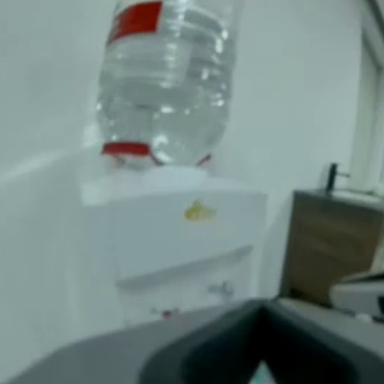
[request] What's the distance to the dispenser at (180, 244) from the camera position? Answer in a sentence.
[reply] It's 11.5in away.
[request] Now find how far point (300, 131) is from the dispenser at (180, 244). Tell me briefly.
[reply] Roughly 38.0in.
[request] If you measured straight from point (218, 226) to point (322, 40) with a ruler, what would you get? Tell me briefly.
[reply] Just about 51.0in.
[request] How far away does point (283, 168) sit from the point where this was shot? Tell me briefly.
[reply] Estimated at 37.8in.
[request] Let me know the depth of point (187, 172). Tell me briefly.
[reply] 14.5in, roughly.
